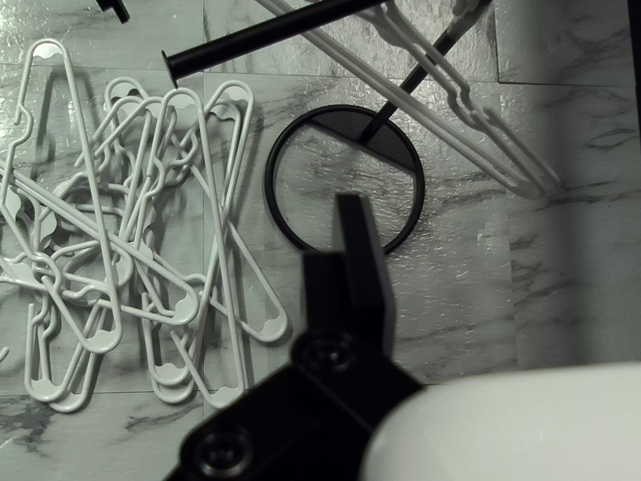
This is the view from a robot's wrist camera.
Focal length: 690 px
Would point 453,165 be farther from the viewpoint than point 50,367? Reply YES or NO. YES
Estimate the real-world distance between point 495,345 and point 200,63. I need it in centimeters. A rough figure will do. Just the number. 48
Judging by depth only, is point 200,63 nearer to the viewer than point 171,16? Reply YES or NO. YES
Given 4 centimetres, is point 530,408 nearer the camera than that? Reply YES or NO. NO
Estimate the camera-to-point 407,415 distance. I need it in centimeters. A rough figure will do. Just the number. 8
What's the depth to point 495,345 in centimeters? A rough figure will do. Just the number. 69
